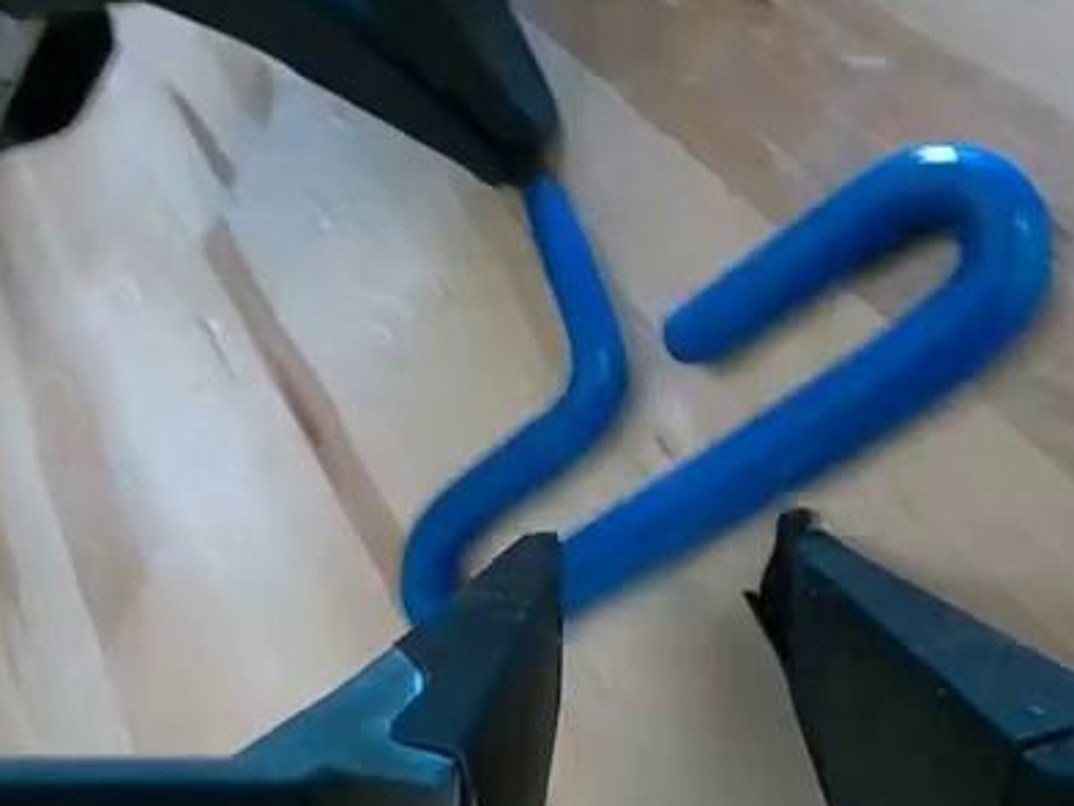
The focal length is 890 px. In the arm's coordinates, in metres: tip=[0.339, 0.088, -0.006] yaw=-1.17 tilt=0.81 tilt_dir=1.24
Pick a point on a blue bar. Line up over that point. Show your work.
Blue bar: at (821, 422)
Going straight down, the gripper lands at: (716, 568)
Error right in the picture ≈ 0.016 m
Error up in the picture ≈ 0.018 m
Picture right, in the arm's axes = (cos(yaw), sin(yaw)) = (cos(-1.17), sin(-1.17)) = (0.390, -0.921)
Picture up, in the arm's axes = (-sin(yaw), cos(yaw)) = (0.921, 0.390)
Move = error right * picture right + error up * picture up = 0.016 * (0.390, -0.921) + 0.018 * (0.921, 0.390) = (0.023, -0.008) m
New position = tip + move = (0.339, 0.088) + (0.023, -0.008) = (0.362, 0.080) m
Distance to move = sqrt(0.023^2 + (-0.008)^2) = 0.024 m
Lined up before the move (within 0.02 m)? 0.024 >= 0.02, so no
